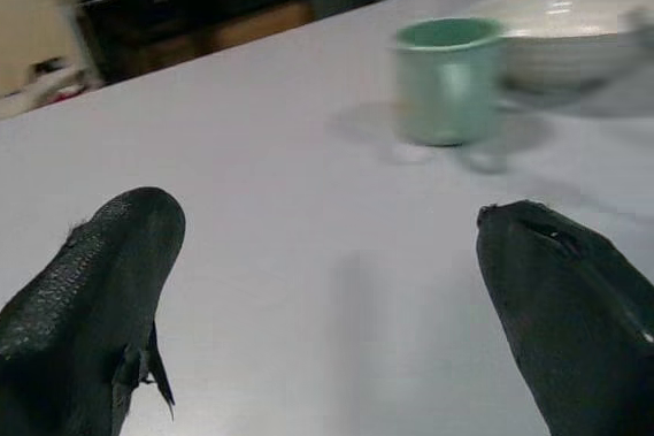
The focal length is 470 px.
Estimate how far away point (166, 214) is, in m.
0.094
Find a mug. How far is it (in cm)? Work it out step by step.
Location: (448, 58)
Opposite edges: (397, 82), (498, 82)
Span in pixels = 498 − 397 = 101 px
Real span ≈ 7.2 cm
Distance from the camera = focal length × real span / span in pixels = 470 × 7.2 / 101 = 33.5 cm
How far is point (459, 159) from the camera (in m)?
0.341
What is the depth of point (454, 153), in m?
0.350
